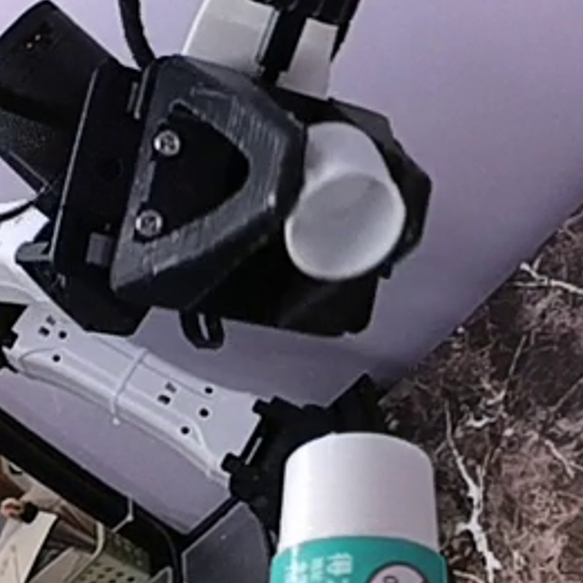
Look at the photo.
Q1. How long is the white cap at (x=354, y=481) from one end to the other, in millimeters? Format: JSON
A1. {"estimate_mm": 20}

